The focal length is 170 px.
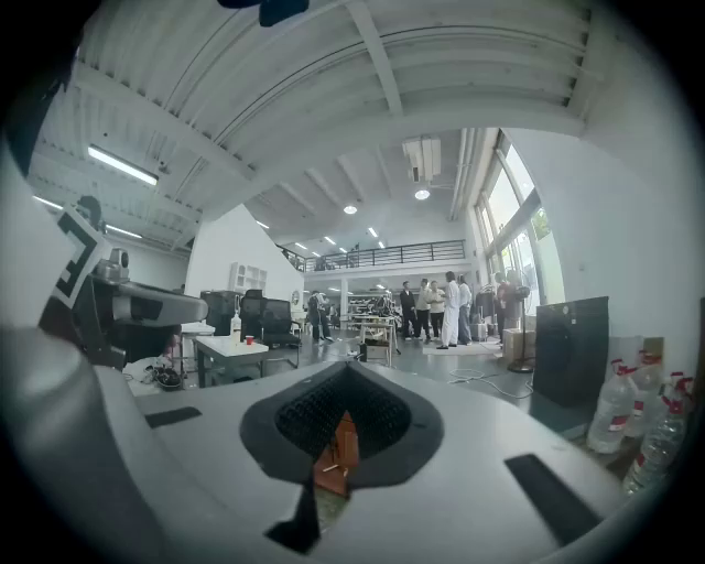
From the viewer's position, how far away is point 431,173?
4.539 metres

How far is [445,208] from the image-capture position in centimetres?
623.0

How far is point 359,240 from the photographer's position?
25.622 feet

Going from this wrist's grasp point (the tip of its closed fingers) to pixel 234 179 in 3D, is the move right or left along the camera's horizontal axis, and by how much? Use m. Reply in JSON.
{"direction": "left", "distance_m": 1.635}

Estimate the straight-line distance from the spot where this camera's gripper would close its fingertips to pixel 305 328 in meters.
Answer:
6.063

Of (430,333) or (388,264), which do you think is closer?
(430,333)

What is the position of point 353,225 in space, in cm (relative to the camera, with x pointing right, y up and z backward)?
(2.5, 263.0, -790.4)

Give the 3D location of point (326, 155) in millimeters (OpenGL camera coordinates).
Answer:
(-268, 1276, -1482)

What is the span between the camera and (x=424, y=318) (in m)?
4.635

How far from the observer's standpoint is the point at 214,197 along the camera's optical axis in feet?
7.073

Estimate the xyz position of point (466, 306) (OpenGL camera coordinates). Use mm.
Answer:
(2685, -657, -3446)

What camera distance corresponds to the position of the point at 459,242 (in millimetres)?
5852

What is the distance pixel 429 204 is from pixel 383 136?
643.1 cm

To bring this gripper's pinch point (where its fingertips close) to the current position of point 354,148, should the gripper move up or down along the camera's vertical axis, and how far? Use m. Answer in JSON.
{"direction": "up", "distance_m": 1.329}

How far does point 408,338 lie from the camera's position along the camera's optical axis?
468.8cm

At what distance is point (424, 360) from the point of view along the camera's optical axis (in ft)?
8.269

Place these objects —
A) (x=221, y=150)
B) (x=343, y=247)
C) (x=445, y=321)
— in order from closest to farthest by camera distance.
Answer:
(x=221, y=150) → (x=445, y=321) → (x=343, y=247)

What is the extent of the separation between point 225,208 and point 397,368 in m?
3.737

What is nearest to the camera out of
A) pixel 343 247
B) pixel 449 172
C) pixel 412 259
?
pixel 449 172

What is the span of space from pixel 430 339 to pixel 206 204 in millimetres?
6094

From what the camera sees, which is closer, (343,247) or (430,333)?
(430,333)

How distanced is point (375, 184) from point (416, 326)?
224.42 inches

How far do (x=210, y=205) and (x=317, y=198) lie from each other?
570.3 centimetres

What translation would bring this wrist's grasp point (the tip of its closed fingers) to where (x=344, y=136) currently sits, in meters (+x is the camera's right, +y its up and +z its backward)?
(-0.072, 1.416, -1.189)

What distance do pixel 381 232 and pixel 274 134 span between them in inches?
252.58

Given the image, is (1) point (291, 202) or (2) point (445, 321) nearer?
(2) point (445, 321)

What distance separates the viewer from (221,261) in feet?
11.049
